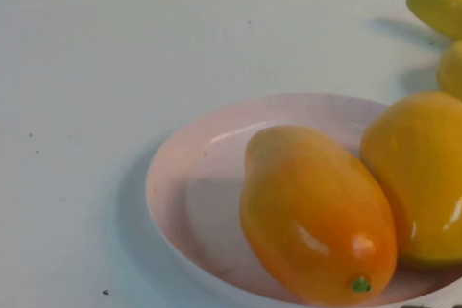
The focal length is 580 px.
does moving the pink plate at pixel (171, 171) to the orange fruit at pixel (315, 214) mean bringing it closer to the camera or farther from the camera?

closer

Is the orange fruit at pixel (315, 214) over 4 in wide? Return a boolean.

false

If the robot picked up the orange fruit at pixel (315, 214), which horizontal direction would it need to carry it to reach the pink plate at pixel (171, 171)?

left

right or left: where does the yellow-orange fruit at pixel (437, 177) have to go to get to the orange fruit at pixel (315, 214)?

left

